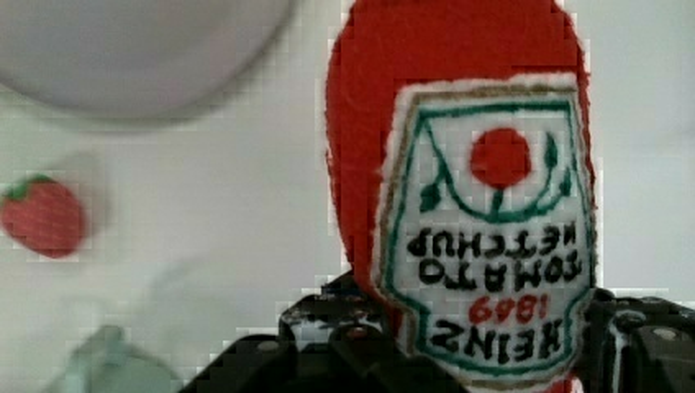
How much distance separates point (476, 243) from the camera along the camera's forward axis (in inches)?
4.82

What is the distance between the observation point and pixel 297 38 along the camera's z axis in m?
0.335

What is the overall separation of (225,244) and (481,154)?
9.24 inches

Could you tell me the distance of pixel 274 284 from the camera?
0.319 meters

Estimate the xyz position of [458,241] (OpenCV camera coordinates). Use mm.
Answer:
(25, 12, 123)

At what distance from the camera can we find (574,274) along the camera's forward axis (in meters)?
0.128

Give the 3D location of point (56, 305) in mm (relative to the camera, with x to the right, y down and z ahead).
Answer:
(-189, 72, 321)

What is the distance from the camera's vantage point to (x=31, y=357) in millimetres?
317

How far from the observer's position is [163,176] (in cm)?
32.7

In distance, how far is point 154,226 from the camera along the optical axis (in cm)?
32.4

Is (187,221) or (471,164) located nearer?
(471,164)

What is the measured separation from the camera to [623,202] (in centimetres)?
32.1

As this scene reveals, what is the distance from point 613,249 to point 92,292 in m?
0.330

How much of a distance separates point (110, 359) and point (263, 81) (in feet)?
0.660

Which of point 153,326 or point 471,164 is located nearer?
point 471,164

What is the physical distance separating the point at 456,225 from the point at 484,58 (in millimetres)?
41

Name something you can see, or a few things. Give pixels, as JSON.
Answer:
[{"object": "ketchup", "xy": [476, 203]}]
